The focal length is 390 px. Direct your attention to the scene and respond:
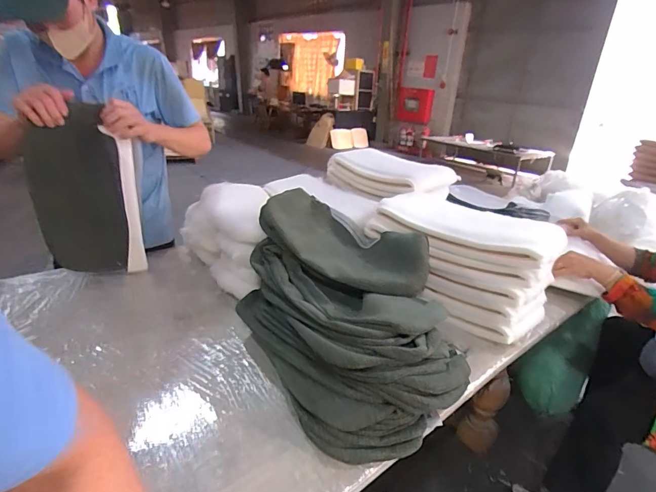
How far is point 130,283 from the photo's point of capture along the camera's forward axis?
1128 mm

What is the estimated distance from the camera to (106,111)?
0.924 meters

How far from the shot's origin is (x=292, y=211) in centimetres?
98.8

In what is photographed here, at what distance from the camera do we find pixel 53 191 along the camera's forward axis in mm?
1075

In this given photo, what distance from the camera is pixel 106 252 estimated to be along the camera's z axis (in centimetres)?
112.5

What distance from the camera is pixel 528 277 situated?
0.822 metres

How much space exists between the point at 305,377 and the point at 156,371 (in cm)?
32.5

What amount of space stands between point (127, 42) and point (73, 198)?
17.37 inches

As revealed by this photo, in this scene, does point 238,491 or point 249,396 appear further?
point 249,396

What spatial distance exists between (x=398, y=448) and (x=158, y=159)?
1.018 metres

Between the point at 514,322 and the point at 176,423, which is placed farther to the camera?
the point at 514,322

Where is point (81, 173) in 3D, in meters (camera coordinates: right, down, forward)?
(-0.635, -0.187, 1.037)

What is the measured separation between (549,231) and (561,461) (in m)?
0.949

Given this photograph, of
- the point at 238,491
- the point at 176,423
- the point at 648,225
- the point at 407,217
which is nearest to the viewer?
the point at 238,491

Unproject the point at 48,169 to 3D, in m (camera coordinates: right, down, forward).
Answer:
(-0.728, -0.200, 1.051)

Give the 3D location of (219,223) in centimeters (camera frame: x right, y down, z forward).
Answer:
(-29.4, -6.1, 107.4)

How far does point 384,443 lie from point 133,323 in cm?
63.2

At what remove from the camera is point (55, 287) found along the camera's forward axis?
106.9cm

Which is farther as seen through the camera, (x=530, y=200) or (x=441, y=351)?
(x=530, y=200)

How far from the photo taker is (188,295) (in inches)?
42.97

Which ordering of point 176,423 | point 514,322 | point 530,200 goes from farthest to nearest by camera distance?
point 530,200
point 514,322
point 176,423

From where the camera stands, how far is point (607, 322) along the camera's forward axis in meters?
1.529

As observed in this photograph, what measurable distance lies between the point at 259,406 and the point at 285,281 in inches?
10.00
